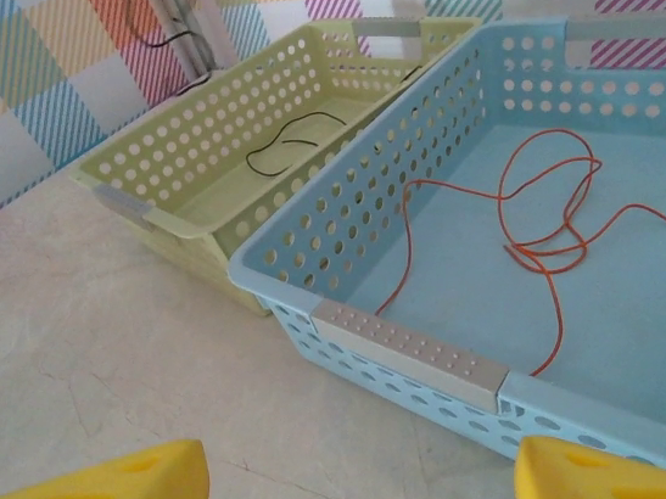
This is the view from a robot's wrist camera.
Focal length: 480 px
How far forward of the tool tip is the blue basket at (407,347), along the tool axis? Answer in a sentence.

The forward offset of the blue basket from the gripper's fingertips along the approach axis is 7.2 cm.

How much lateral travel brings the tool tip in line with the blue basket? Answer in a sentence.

The lateral shift required before the jaws line up with the blue basket is 1.7 cm right.

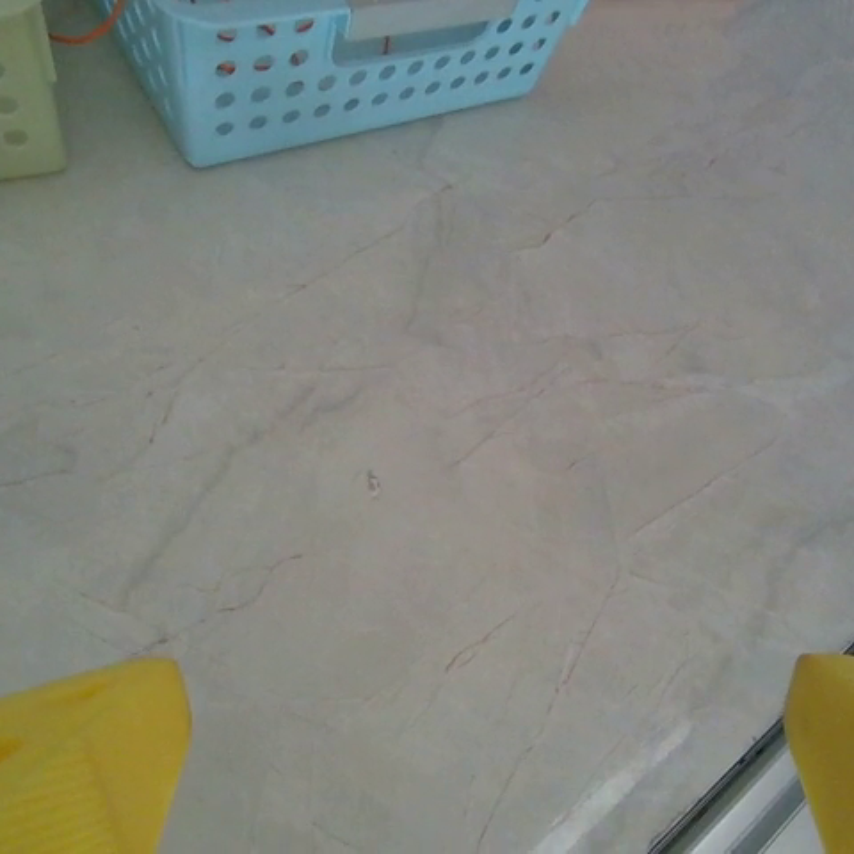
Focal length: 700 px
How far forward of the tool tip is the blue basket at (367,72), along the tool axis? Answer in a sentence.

The forward offset of the blue basket from the gripper's fingertips along the approach axis is 26.1 cm.

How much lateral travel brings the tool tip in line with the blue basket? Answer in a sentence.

The lateral shift required before the jaws line up with the blue basket is 4.8 cm left.

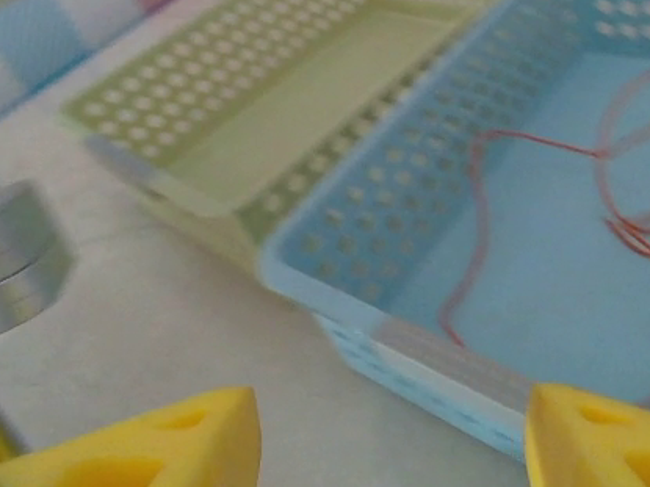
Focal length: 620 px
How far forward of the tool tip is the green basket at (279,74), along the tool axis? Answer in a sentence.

The forward offset of the green basket at (279,74) from the gripper's fingertips along the approach axis is 41.7 cm.

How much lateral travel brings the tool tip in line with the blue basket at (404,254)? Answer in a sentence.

The lateral shift required before the jaws line up with the blue basket at (404,254) is 0.9 cm right.

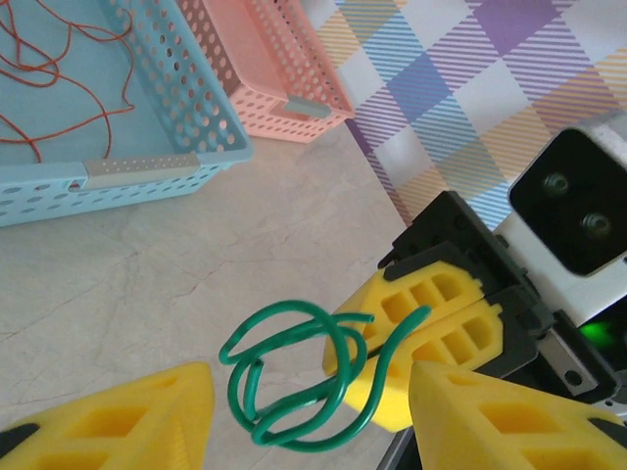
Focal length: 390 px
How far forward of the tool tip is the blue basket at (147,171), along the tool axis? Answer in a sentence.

The forward offset of the blue basket at (147,171) from the gripper's fingertips along the approach axis is 16.3 cm.

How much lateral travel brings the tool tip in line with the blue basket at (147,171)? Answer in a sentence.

The lateral shift required before the jaws line up with the blue basket at (147,171) is 10.0 cm left.

